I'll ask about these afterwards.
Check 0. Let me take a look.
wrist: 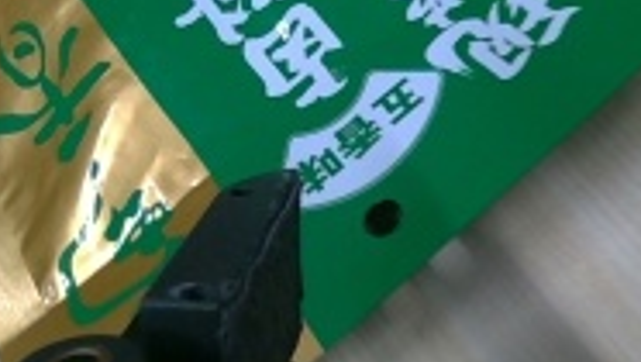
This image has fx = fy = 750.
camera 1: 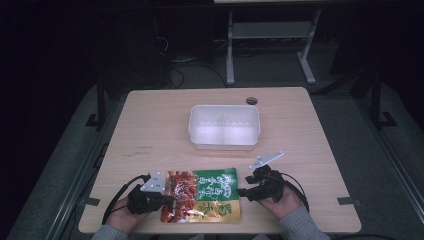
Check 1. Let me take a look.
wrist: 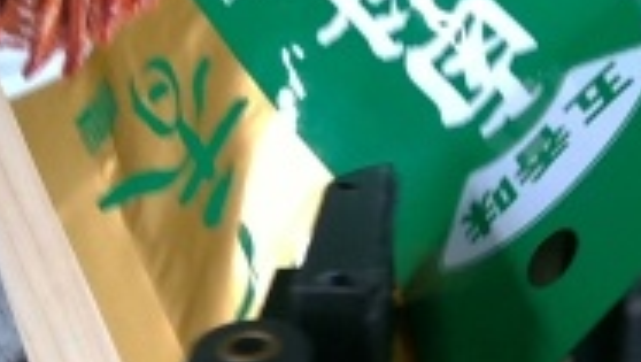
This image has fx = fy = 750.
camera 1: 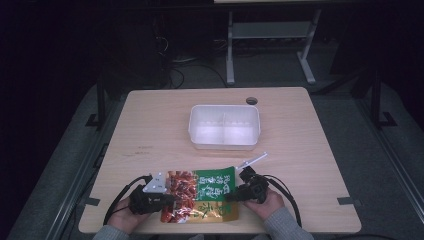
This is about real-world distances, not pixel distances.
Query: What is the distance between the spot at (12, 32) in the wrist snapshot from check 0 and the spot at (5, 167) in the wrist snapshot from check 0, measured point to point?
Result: Around 3.5 centimeters
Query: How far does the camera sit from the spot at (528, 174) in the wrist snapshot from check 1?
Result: Around 8.8 centimeters
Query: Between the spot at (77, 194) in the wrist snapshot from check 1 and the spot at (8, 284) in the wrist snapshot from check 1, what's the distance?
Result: Around 3.1 centimeters
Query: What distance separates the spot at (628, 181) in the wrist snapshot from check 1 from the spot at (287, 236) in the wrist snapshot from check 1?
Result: Around 5.7 centimeters
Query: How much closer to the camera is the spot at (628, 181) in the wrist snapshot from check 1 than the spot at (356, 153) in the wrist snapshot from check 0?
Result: 6.9 centimeters
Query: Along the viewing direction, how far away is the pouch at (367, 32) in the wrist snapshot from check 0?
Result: Around 15.7 centimeters
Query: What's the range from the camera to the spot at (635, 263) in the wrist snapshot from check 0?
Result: Around 13.5 centimeters
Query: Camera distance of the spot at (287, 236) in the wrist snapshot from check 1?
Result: Around 11.9 centimeters
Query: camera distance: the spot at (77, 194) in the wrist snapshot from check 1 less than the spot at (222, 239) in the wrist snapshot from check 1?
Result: No
